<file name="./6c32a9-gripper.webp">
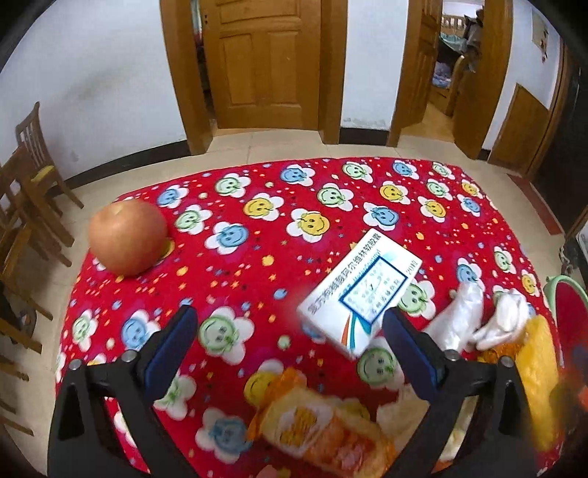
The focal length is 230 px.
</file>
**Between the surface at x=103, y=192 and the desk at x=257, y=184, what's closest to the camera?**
The desk at x=257, y=184

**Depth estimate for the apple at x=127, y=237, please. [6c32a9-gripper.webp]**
146 mm

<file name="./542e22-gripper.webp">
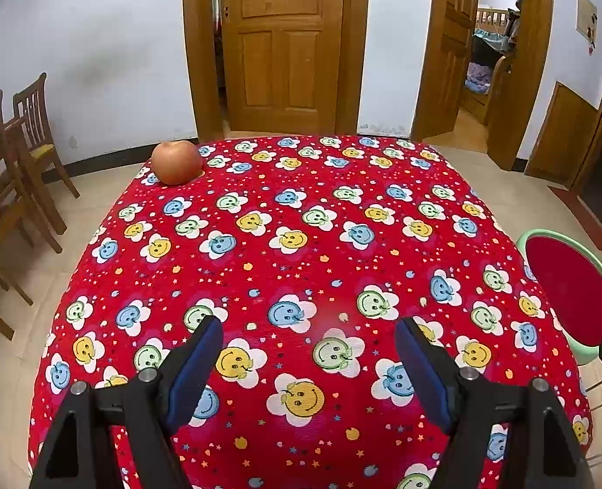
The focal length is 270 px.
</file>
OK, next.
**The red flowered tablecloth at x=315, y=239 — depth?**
276 mm

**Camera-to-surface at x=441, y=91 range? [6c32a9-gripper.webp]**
2062 mm

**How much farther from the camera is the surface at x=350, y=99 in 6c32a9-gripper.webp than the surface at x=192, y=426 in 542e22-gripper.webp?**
966 mm

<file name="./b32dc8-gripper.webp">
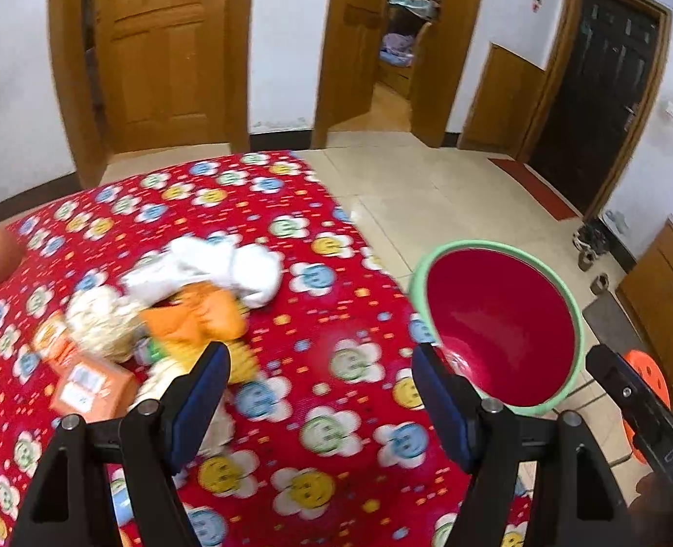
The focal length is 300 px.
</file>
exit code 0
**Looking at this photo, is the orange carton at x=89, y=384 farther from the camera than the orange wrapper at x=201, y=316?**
No

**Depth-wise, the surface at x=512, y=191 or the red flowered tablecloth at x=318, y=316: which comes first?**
The red flowered tablecloth at x=318, y=316

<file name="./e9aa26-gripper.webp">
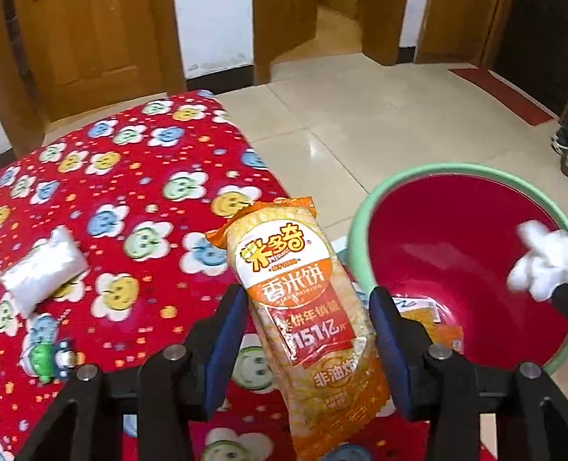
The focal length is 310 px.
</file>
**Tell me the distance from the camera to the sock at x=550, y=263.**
144 mm

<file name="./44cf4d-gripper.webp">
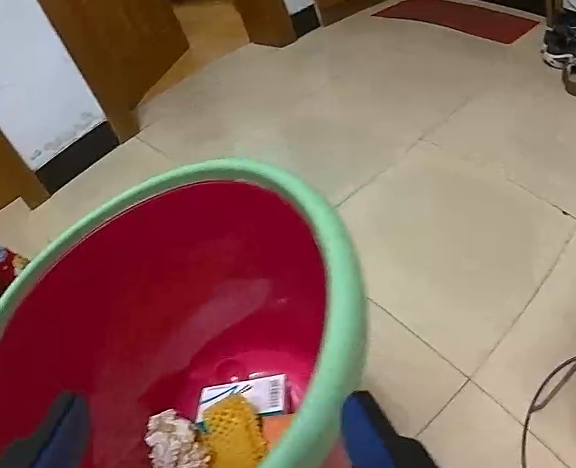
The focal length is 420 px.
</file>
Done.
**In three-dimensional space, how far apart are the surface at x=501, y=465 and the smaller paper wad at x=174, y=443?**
516 mm

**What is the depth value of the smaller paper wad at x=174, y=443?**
343 mm

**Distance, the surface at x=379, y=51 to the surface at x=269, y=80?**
478 mm

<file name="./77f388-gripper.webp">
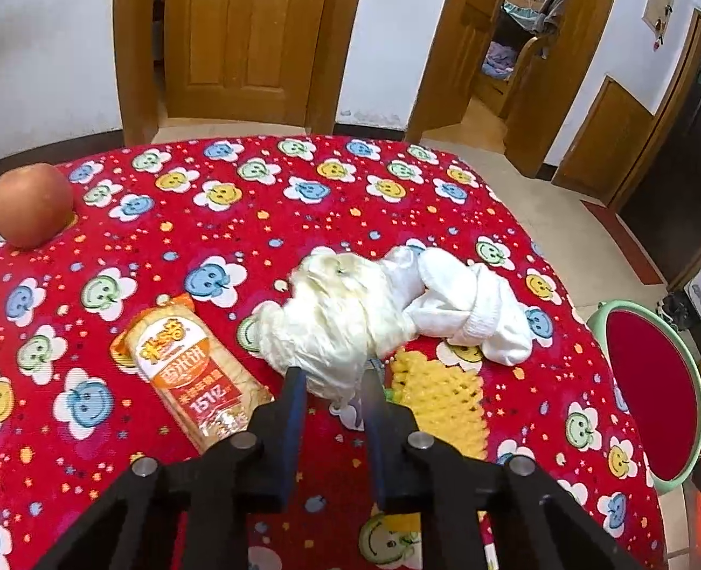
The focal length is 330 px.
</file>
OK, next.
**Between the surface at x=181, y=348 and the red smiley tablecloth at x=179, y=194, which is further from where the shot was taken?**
The red smiley tablecloth at x=179, y=194

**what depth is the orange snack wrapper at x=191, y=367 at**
131 mm

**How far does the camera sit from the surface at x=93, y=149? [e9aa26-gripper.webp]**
294 mm

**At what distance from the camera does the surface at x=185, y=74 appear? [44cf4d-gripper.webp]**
1931 mm

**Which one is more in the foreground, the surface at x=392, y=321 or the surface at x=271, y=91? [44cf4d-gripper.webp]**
The surface at x=392, y=321

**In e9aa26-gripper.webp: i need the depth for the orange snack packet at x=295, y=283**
110 mm

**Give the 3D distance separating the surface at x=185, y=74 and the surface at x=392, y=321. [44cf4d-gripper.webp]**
1646 mm

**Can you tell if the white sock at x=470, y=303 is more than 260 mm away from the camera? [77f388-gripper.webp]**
No

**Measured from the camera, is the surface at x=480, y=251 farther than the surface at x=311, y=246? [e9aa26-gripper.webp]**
Yes

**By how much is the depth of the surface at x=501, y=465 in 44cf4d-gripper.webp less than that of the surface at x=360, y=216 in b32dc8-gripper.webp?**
732 mm

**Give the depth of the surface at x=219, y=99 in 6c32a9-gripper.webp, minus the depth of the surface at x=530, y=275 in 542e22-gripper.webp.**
1120 mm

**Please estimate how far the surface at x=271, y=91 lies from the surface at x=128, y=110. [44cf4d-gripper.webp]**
569 mm

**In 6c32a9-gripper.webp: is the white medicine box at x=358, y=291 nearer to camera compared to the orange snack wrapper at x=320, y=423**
No

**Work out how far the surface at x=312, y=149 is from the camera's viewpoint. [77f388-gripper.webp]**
313 mm

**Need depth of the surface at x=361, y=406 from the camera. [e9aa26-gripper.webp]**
97 mm

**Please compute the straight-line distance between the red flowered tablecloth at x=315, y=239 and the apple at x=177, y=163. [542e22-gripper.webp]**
224 mm

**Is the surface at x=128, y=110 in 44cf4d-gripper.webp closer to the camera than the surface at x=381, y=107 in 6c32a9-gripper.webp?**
No

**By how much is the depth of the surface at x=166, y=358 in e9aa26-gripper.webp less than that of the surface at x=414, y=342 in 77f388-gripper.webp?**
114 mm

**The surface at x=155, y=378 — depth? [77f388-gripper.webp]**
124 mm

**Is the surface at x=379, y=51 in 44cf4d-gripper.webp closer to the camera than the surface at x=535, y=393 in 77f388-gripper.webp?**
No

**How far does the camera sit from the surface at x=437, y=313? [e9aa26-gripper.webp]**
413 mm

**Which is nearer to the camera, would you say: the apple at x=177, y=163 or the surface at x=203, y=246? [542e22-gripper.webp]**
The surface at x=203, y=246

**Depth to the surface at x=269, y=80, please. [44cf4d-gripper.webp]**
1638 mm

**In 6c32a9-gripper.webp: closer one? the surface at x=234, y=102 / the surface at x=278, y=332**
The surface at x=278, y=332

